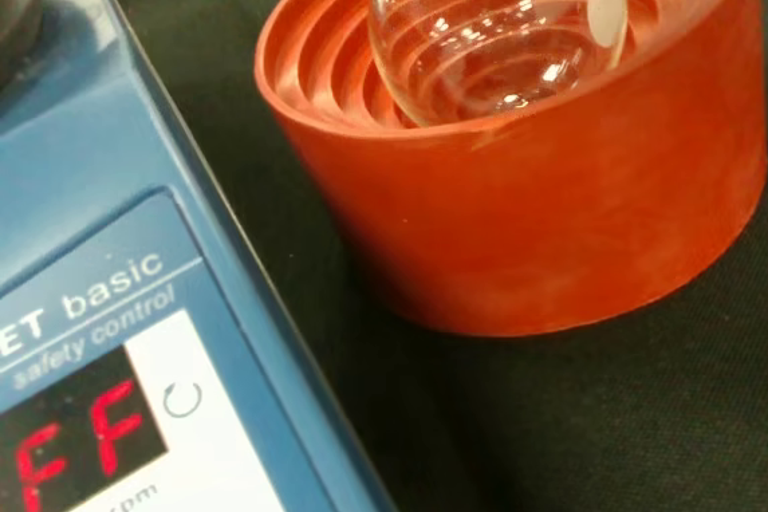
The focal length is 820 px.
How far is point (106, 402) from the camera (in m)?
0.10
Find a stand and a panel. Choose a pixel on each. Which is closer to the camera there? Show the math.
Stand: pixel (536, 174), depth: about 12.5 cm
Panel: pixel (81, 444), depth: about 9.7 cm
Compare the depths: 9.7 < 12.5
Closer to the camera: panel
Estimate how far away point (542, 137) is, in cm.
12.1
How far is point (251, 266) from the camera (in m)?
0.11
